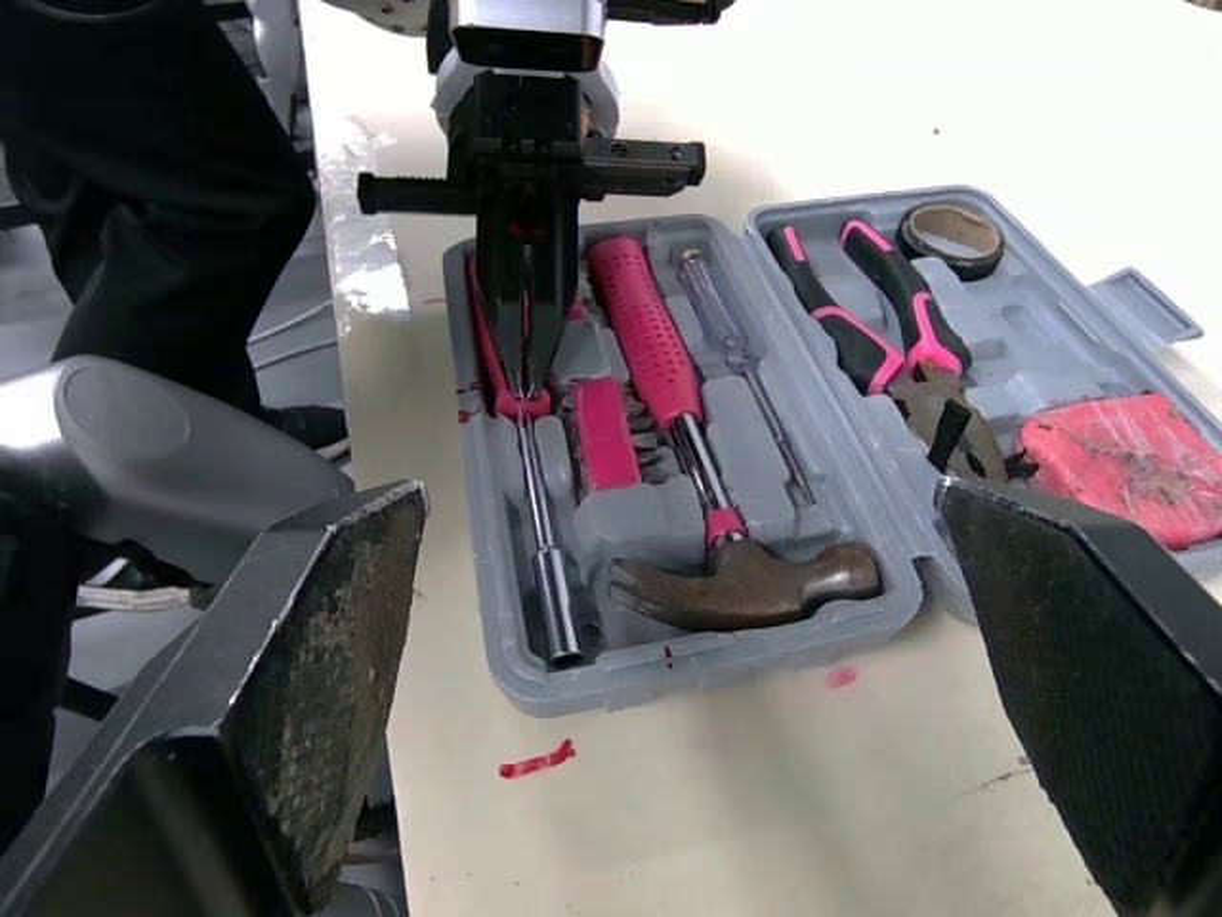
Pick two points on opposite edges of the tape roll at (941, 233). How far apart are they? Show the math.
True size ≈ 4.2 cm
Opposite edges: (906, 218), (1000, 260)
Size in the image = √((1000 − 906)² + (260 − 218)²) = 103 px
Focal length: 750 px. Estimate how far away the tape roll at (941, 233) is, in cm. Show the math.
Depth = focal length × true size / size in the image = 750 × 4.2 / 103 = 30.6 cm
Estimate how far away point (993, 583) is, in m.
0.089
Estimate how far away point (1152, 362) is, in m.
0.255
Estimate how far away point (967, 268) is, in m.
0.303
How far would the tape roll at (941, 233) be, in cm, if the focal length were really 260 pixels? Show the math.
Depth = focal length × true size / size in the image = 260 × 4.2 / 103 = 10.6 cm
